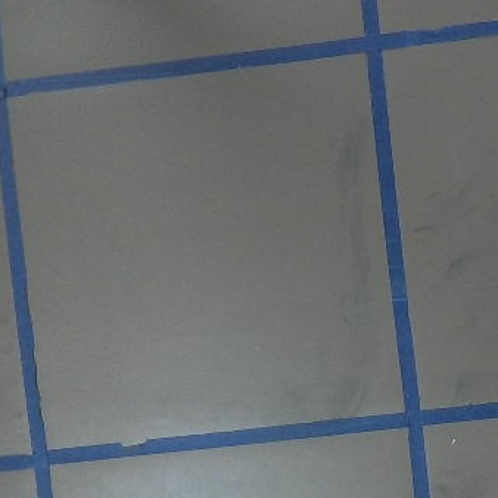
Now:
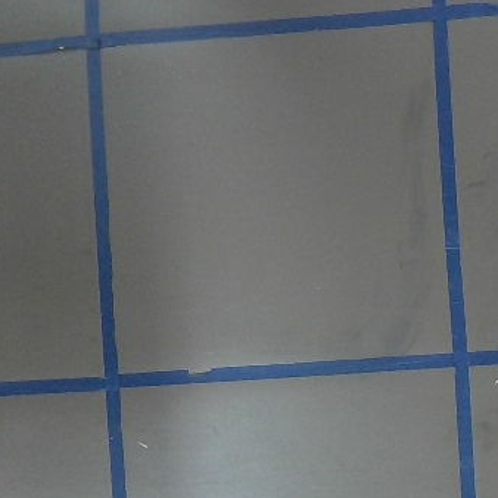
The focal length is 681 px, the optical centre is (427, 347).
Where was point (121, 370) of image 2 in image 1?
[50, 446]
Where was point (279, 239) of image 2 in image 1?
[211, 297]
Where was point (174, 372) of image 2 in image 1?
[107, 445]
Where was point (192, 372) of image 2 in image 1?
[126, 444]
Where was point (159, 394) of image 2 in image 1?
[92, 469]
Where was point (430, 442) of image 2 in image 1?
out of view
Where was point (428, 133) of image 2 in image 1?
[367, 175]
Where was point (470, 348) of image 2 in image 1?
[424, 406]
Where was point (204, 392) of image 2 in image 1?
[139, 466]
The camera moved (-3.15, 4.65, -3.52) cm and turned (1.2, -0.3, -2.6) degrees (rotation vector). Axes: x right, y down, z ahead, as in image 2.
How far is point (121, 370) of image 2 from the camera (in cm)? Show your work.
Match in image 1: (50, 446)
Lens distortion: small
Corrected for the turn = (50, 446) rotated by (-1.2, 0.3, 2.6) degrees = (49, 443)
Parallax in y = 443 - 370 = 73 px
Pixels from centre = 443 - 347 = 96 px
Depth = (focal length · move down - pixels from centre · move ahead) / parallax = (681 · 4.65 - 96 · (-3.52)) / 73 = (3166.65 - (-337.92)) / 73 = 3504.57 / 73 = 48.0 cm
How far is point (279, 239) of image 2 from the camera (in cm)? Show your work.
Match in image 1: (211, 297)
Lens distortion: small
Corrected for the turn = (211, 297) rotated by (-1.2, 0.3, 2.6) degrees = (217, 302)
Parallax in y = 302 - 239 = 63 px
Pixels from centre = 302 - 347 = -45 px
Depth = (focal length · move down - pixels from centre · move ahead) / parallax = (681 · 4.65 - (-45) · (-3.52)) / 63 = (3166.65 - 158.4) / 63 = 3008.25 / 63 = 47.8 cm
